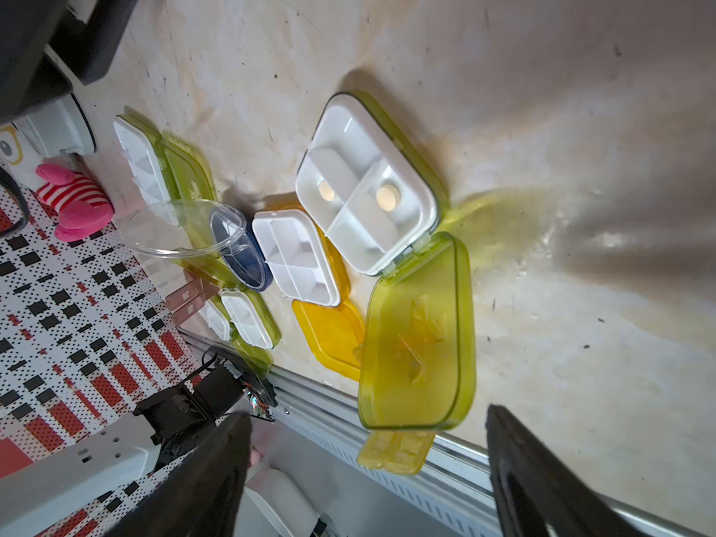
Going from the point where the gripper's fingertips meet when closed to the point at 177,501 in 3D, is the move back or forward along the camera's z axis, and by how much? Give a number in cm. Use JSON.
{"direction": "back", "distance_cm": 2.8}

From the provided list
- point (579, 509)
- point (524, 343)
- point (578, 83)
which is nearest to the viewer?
point (579, 509)

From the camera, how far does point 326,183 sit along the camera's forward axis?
0.151m

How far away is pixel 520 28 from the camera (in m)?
0.089

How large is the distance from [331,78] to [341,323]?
154 millimetres

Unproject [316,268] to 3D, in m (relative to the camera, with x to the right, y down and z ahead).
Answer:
(-0.026, 0.000, 0.193)

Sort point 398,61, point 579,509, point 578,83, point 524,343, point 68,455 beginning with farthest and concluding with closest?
1. point 68,455
2. point 524,343
3. point 398,61
4. point 578,83
5. point 579,509

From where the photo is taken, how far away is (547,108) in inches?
3.73

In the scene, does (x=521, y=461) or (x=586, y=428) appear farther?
(x=586, y=428)

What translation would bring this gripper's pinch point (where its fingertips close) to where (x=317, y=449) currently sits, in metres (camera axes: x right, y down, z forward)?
(-0.061, 0.201, 0.354)

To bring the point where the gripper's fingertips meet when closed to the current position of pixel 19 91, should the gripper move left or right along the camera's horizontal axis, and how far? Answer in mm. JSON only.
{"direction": "left", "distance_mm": 116}

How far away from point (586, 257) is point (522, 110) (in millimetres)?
54

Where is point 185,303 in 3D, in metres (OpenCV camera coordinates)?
(-0.192, 0.036, 0.340)

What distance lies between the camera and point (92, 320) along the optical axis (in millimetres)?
626

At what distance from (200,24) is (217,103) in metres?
0.039

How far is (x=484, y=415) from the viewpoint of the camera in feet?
0.601

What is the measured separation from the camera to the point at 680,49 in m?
0.072

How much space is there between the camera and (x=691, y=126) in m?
0.077

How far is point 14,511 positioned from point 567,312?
0.487 metres

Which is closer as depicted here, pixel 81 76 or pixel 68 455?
pixel 81 76

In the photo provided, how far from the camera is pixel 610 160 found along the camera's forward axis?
91 millimetres

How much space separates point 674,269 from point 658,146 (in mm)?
38

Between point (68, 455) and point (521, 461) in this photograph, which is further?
point (68, 455)

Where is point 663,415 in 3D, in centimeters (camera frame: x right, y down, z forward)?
(12.1, 5.4, 11.7)

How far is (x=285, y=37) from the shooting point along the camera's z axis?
0.144 metres

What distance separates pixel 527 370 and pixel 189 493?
145 millimetres

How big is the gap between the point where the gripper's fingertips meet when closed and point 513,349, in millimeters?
91
